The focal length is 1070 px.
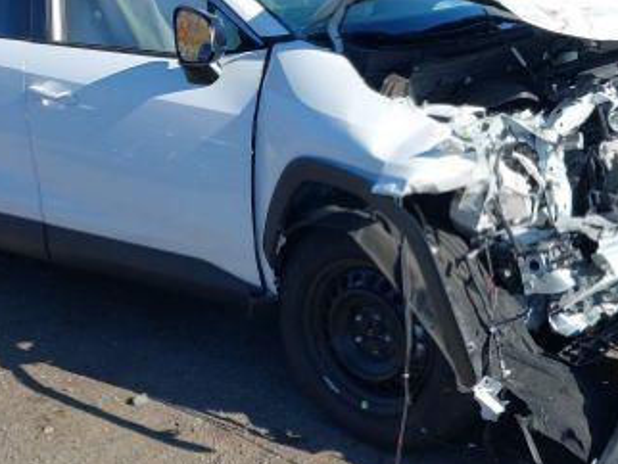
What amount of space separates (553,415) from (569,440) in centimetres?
9

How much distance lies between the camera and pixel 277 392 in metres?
4.38

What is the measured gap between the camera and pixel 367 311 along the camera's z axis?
3.83 m

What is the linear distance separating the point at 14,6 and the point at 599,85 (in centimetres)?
259

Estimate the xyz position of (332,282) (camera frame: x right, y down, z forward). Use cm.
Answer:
(8, 18, 388)

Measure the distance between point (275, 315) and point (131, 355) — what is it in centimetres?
74

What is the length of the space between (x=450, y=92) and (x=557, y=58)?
20.0 inches

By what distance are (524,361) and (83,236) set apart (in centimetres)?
206

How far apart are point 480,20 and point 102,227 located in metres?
1.81

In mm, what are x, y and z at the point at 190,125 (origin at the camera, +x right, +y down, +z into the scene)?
(-455, -410, 4111)

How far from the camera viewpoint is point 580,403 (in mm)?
3479

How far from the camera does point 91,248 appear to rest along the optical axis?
4.64 metres

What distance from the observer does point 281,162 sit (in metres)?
3.84

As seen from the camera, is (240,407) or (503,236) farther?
(240,407)

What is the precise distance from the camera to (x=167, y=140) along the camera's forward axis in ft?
13.7

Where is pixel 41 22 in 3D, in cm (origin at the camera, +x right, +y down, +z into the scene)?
(-119, -94, 469)

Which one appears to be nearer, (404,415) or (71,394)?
(404,415)

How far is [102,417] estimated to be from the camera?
14.0 feet

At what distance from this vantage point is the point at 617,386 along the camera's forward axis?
12.0 feet

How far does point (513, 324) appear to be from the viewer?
139 inches

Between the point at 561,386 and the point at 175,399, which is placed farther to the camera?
the point at 175,399
